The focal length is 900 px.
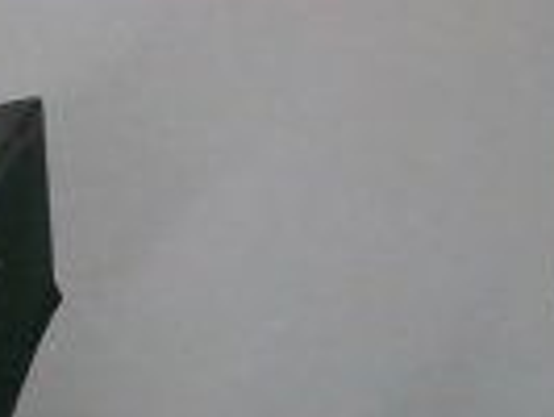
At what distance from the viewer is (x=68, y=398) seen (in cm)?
14.9

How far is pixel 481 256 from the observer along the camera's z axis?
20.2cm

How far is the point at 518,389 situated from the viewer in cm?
19.3

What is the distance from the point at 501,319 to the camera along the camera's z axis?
19.8 centimetres

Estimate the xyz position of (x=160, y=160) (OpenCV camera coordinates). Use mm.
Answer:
(-23, -9, 174)

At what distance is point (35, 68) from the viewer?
16.8 cm

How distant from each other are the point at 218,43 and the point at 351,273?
0.056 m

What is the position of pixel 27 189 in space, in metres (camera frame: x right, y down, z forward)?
(-0.027, -0.002, 0.096)

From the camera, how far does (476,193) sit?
208mm

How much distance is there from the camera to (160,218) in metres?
0.169

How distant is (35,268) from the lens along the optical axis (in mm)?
101

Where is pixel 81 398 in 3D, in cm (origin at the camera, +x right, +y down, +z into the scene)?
(-3.3, 3.1, 15.0)

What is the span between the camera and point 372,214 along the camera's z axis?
0.192 meters

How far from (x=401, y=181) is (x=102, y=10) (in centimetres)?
7.4

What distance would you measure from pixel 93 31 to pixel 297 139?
0.048 meters

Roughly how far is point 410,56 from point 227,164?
61mm

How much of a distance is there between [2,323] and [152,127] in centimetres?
9.2
